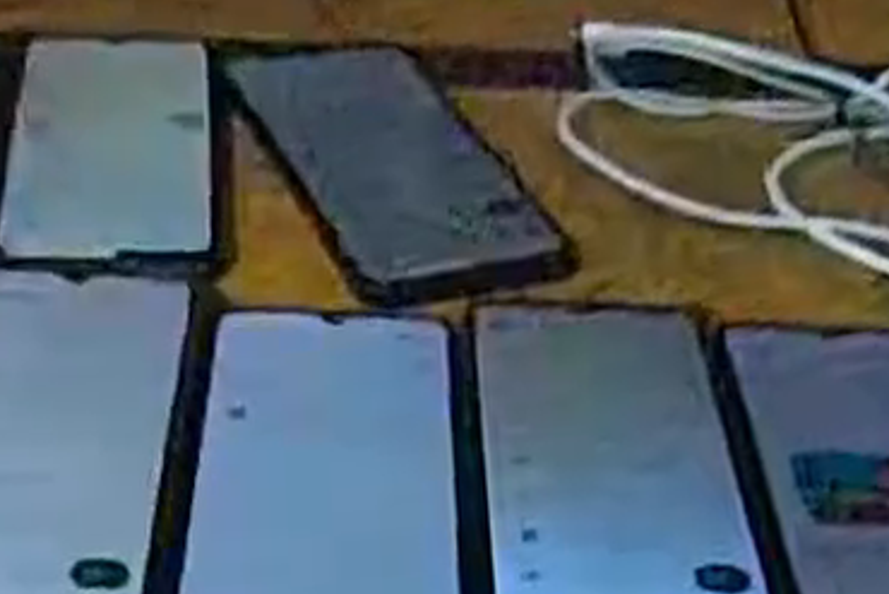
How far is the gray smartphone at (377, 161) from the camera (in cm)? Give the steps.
Opposite edges: (226, 56), (574, 268)
Actual span across the view ≈ 14.6 cm
Span in the image = sqrt((574 - 226)^2 + (268 - 56)^2) = 407 px
Focal length ≈ 1740 px
Depth = focal length * actual span / span in the image = 1740 * 14.6 / 407 = 62.4 cm
